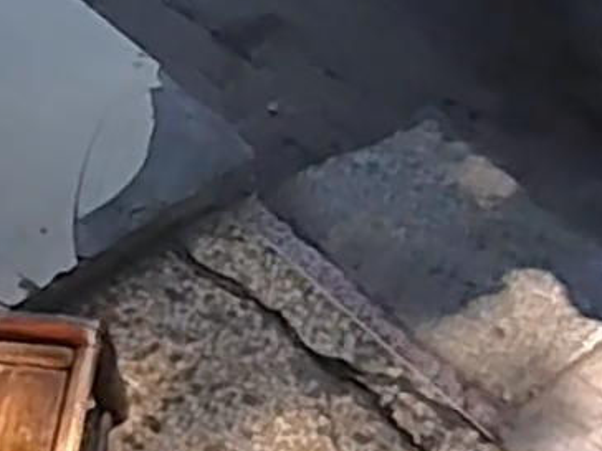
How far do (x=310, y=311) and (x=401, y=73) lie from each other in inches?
28.01

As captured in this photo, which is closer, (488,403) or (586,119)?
(488,403)

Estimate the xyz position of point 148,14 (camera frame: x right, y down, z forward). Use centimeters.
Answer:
(-30.9, -42.6, 224.3)

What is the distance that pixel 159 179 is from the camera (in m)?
1.74

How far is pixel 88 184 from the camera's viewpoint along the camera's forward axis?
1708 mm

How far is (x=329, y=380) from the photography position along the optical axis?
5.280ft

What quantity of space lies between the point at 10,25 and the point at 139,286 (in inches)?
21.51

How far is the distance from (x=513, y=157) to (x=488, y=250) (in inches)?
17.38

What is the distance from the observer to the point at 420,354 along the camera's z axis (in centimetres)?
164.7

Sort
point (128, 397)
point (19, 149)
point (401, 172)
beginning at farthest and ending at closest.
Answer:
point (401, 172) > point (19, 149) > point (128, 397)

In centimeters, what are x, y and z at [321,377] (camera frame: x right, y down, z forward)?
(2.9, 22.1, 161.2)

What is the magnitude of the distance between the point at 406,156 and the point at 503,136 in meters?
0.36

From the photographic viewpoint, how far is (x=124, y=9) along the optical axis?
7.352ft

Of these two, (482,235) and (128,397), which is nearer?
(128,397)

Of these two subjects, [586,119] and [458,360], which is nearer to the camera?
[458,360]

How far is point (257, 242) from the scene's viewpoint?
1.75 meters

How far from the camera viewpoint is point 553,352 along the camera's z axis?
172.3 centimetres

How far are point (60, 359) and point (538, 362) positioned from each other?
739 millimetres

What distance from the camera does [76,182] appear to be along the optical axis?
5.603 feet

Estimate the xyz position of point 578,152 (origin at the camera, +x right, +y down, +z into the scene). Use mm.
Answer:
(519, -135, 2151)

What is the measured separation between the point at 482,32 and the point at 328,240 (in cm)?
67.6

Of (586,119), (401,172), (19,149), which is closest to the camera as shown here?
(19,149)

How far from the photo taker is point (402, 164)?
6.368 ft
